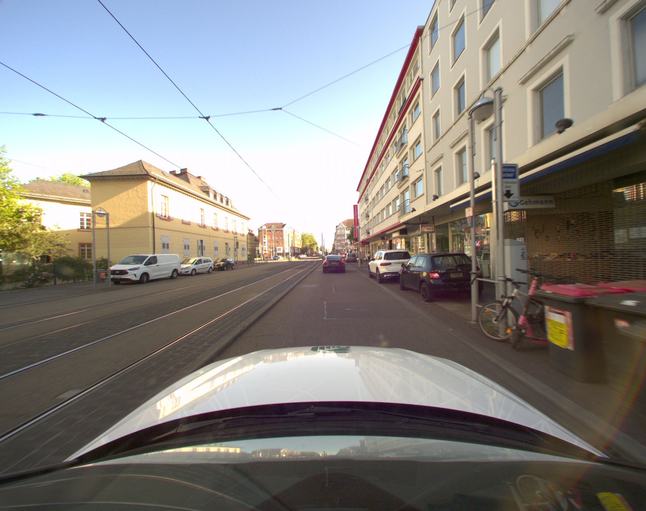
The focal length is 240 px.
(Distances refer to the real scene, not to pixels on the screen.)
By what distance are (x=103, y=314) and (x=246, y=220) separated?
140ft

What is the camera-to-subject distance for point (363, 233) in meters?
48.9

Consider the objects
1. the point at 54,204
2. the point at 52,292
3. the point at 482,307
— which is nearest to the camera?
the point at 482,307

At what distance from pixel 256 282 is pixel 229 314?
7.46m

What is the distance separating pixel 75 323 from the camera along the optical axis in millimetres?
5593

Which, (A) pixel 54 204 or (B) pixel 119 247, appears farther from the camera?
(A) pixel 54 204

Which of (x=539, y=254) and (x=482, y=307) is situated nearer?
(x=482, y=307)

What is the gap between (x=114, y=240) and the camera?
72.2 feet

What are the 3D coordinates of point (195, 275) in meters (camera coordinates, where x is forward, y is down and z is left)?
(21.78, 1.93, 11.89)

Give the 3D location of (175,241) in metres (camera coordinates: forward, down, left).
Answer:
(25.59, -1.34, 16.14)

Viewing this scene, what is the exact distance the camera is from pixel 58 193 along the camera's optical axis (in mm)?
30207

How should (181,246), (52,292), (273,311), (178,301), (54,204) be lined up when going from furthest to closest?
(54,204), (181,246), (52,292), (178,301), (273,311)

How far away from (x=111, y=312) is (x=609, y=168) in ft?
40.2

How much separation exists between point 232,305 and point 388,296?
5.18 meters

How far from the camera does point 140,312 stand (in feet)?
21.1

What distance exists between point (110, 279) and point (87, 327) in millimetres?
11687

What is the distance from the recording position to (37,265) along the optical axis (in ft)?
68.7

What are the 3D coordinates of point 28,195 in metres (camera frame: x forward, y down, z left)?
(27.38, -6.54, 33.84)

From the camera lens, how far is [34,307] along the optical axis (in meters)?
8.76

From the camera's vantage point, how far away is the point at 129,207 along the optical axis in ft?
72.3

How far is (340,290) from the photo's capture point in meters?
10.1

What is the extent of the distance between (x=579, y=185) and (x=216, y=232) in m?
36.6

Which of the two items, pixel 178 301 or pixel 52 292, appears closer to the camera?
pixel 178 301
